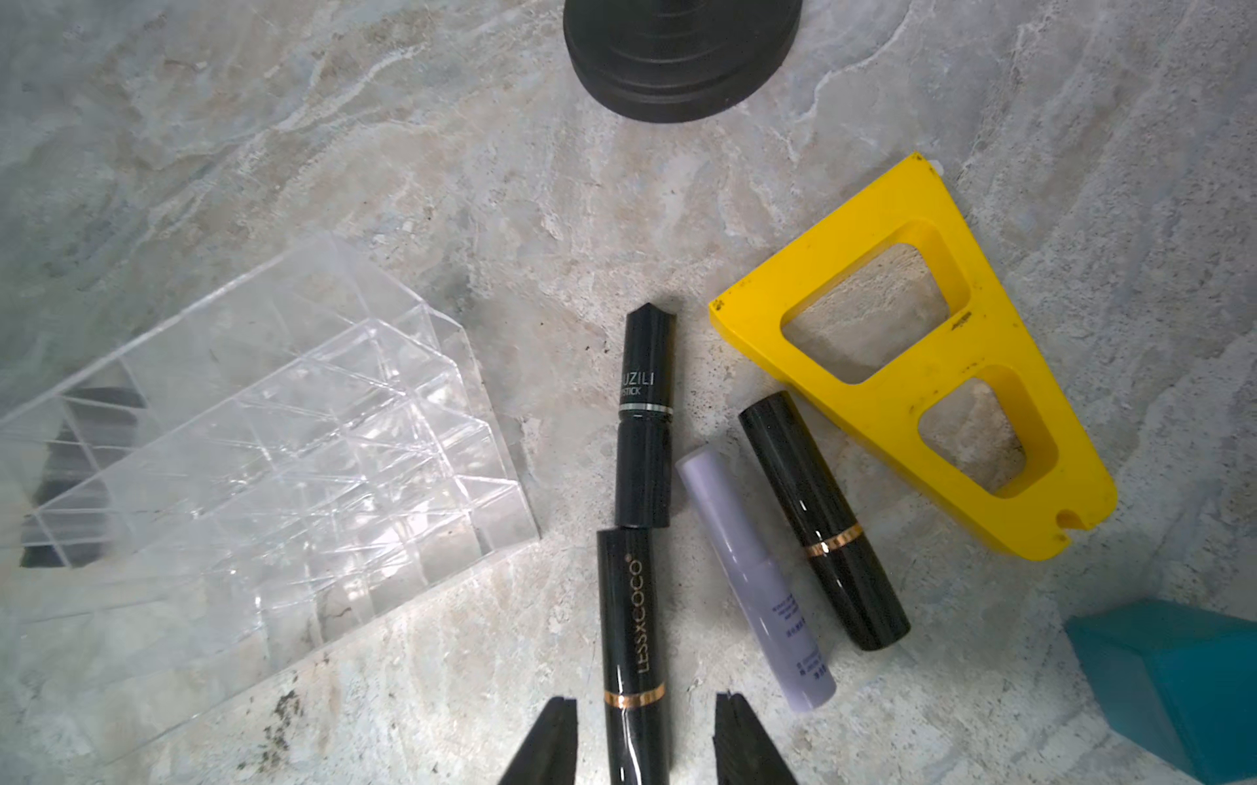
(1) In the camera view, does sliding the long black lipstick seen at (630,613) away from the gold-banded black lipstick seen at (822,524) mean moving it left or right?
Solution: left
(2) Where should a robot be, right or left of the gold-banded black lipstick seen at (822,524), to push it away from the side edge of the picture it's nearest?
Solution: right
